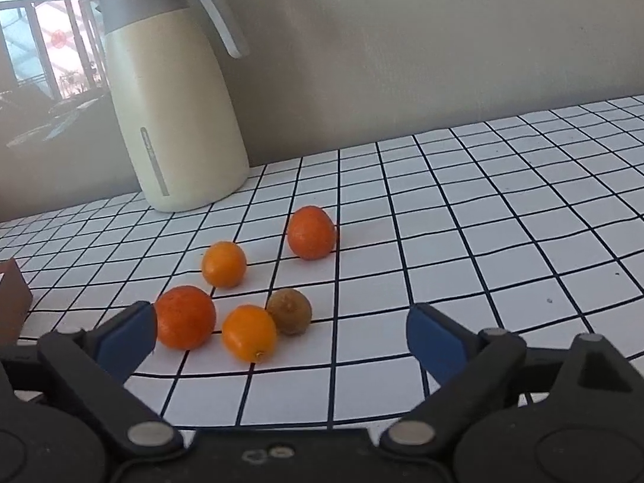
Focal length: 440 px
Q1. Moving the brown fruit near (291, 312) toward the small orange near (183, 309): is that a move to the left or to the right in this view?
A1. Left.

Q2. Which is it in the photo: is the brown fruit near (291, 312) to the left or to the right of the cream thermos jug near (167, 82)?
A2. Right.

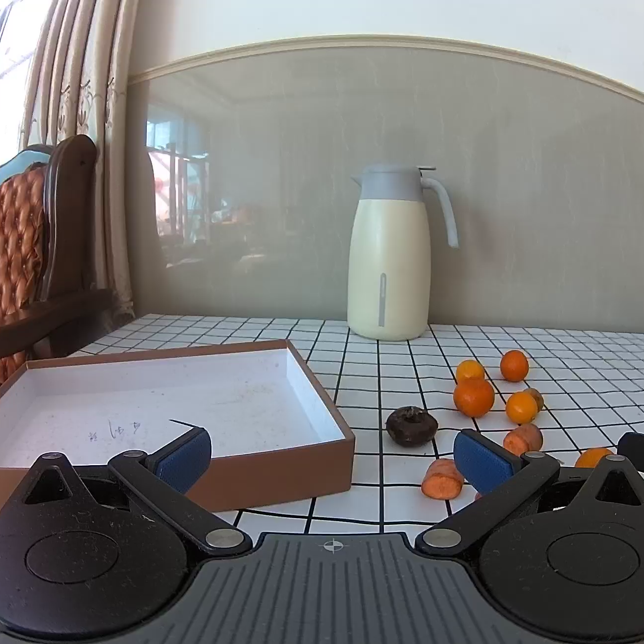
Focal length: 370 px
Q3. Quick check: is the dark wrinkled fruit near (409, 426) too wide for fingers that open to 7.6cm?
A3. No.

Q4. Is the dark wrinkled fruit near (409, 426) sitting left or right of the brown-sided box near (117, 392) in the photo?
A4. Right.

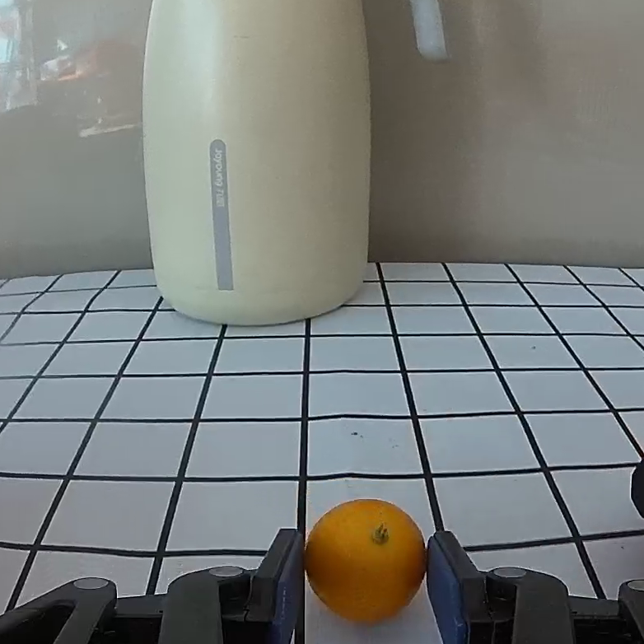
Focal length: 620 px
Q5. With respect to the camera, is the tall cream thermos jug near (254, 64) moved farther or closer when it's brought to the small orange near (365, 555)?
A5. Closer.

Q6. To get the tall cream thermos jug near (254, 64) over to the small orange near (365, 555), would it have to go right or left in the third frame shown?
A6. Right.

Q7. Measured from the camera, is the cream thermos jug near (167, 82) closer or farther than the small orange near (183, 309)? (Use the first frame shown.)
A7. Farther.

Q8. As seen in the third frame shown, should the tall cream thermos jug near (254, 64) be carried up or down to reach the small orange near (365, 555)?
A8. Down.

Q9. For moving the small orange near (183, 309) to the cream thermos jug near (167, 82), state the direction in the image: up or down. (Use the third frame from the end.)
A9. Up.

